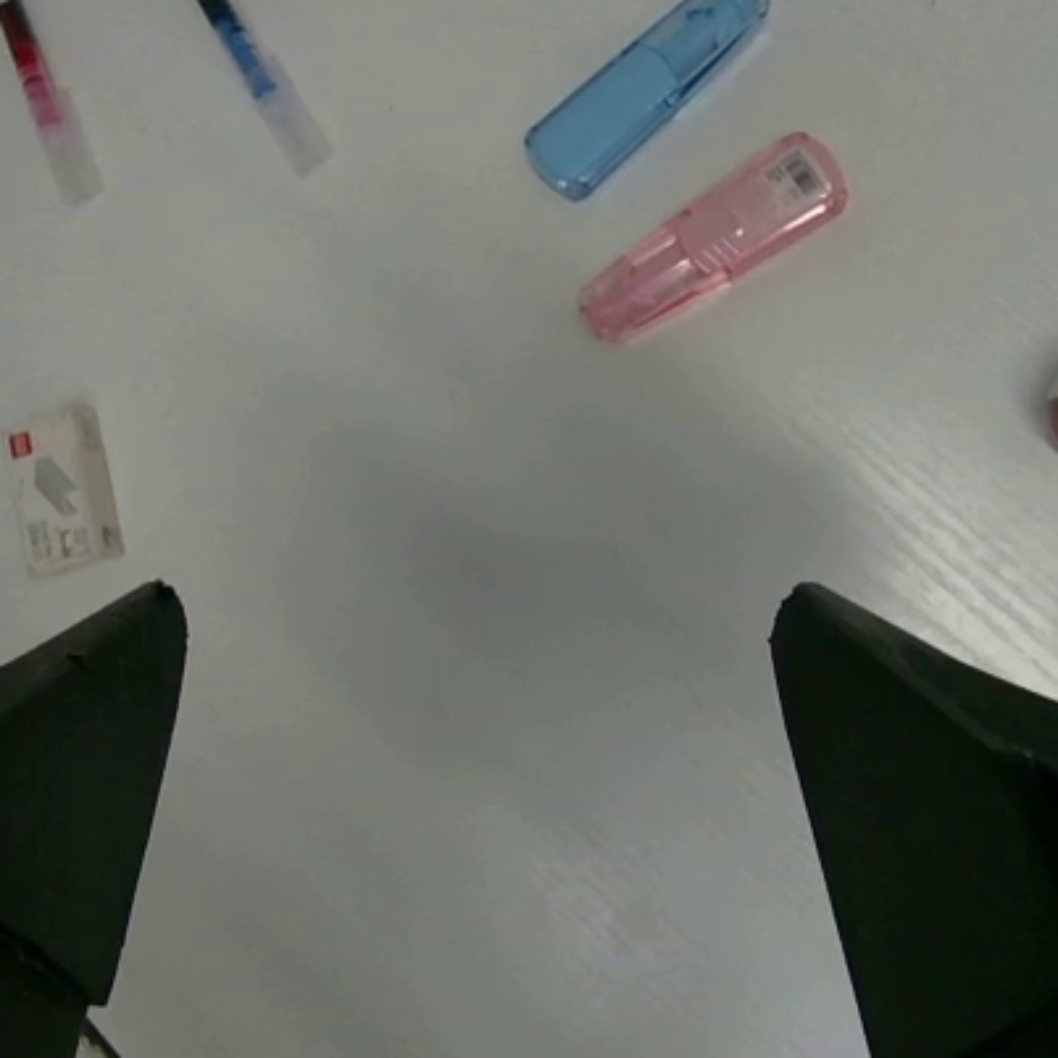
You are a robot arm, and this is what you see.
Estimate the actual length of the pink highlighter @ (785,193). Report lengths in inches.
That's around 3 in.
Can I get the width of the pink highlighter @ (785,193) in inches?
About 1 in.
What is the depth value of the red pen @ (61,135) in inches?
15 in from the camera.
Which is at a greater distance from the camera, the pink highlighter @ (785,193) or the blue pen @ (277,101)?
The blue pen, by depth.
